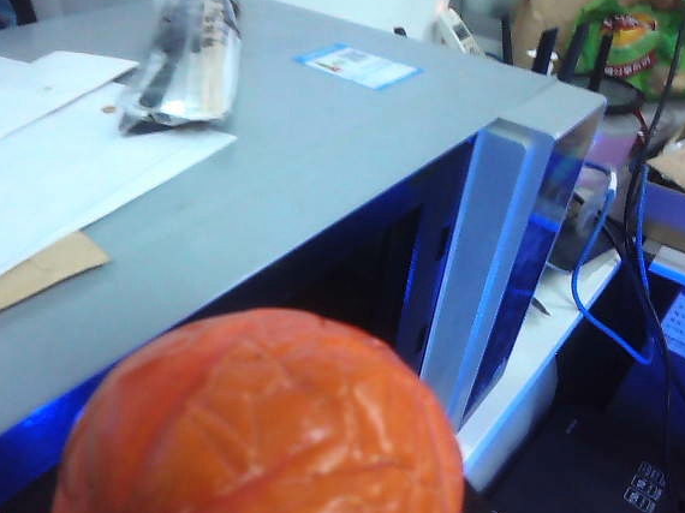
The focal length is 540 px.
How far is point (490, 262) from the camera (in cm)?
30.9
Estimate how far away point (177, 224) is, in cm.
18.6
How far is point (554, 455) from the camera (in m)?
0.715
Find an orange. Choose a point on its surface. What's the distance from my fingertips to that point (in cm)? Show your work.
Where the fingertips would meet: at (262, 480), depth ≈ 9.5 cm
Orange: at (263, 440), depth ≈ 7.1 cm
Forward = object depth - fingertip depth = 7.1 - 9.5 = -2.4 cm
Right of the fingertips ≈ 0.3 cm
Down from the fingertips ≈ -1.5 cm
Distance = √(forward² + right² + down²) = √((-2.4)² + 0.3² + (-1.5)²) = 2.8 cm
